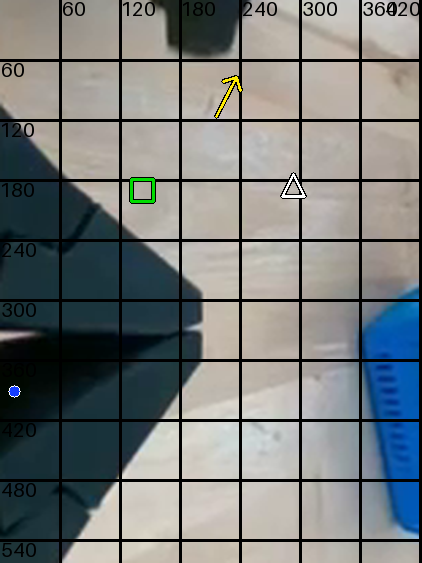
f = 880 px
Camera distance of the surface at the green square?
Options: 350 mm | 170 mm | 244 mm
350 mm
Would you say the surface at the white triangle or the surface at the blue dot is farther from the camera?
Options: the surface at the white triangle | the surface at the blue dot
the surface at the white triangle
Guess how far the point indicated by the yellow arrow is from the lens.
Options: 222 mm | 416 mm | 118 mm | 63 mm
416 mm
